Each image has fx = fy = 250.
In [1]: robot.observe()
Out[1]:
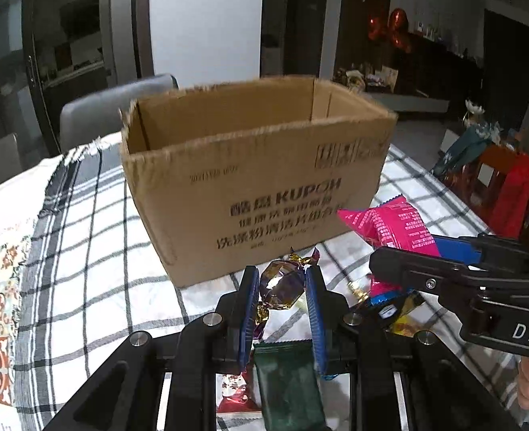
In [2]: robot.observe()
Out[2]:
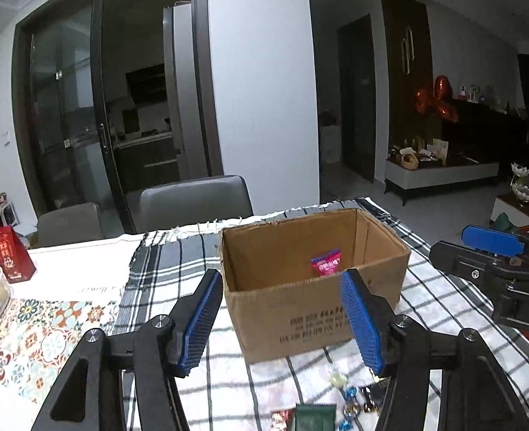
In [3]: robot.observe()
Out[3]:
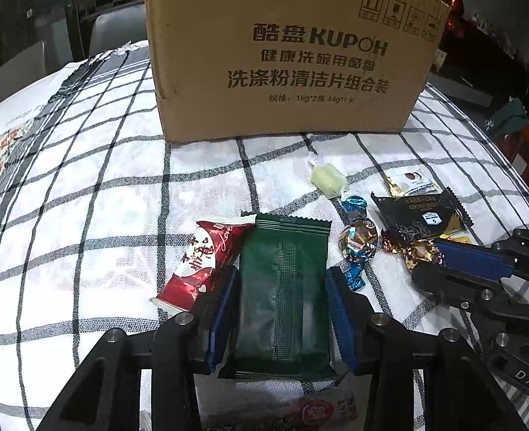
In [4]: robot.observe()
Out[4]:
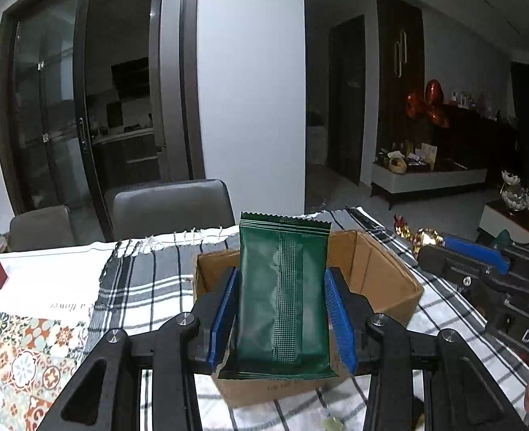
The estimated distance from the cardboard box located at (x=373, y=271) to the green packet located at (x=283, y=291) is 24 centimetres.
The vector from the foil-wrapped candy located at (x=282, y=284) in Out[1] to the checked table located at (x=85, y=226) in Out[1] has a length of 33 centimetres.
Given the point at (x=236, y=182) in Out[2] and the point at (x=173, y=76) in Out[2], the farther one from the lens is the point at (x=173, y=76) in Out[2].
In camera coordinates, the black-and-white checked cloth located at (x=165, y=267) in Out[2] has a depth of 54 centimetres.
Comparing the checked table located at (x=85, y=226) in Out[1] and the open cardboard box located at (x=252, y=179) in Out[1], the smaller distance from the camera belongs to the open cardboard box.
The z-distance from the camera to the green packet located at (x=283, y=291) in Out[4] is 12 centimetres.
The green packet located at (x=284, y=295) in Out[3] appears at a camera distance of 11 centimetres.
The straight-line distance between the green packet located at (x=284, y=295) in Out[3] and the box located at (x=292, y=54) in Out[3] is 15 centimetres.
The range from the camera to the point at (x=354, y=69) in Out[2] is 261 centimetres.
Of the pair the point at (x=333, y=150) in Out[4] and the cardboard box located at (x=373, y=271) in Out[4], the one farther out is the point at (x=333, y=150) in Out[4].
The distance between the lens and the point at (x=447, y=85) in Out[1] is 240 centimetres.
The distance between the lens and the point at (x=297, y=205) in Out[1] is 21 centimetres.
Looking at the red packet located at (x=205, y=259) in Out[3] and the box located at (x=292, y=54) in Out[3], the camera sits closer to the red packet.
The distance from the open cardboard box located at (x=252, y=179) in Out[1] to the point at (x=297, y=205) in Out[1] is 6 centimetres.
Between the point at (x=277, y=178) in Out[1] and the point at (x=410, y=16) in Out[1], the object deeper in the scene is the point at (x=410, y=16) in Out[1].
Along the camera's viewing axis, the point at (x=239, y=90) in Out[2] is 124 centimetres out.
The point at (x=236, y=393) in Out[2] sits 27 centimetres from the camera.
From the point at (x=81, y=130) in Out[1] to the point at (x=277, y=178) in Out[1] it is 63 centimetres.
